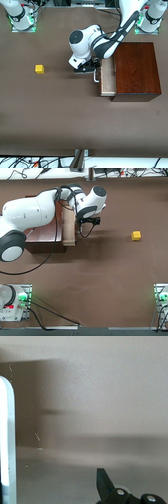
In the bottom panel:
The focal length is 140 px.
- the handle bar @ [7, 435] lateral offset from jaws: left by 3.5 cm
